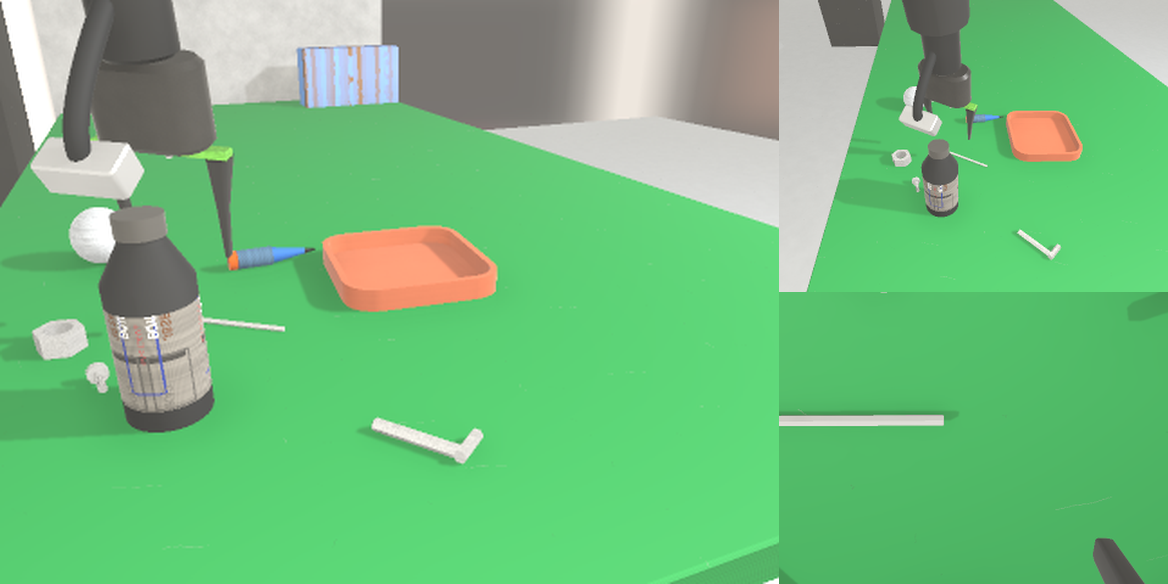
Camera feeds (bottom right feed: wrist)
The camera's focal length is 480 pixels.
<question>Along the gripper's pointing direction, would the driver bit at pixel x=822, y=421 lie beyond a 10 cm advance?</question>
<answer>no</answer>
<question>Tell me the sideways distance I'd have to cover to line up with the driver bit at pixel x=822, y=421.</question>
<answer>That's 3.6 cm to the left.</answer>
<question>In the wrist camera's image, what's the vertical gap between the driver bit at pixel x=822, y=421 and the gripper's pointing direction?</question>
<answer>Estimate: 0.2 cm up.</answer>
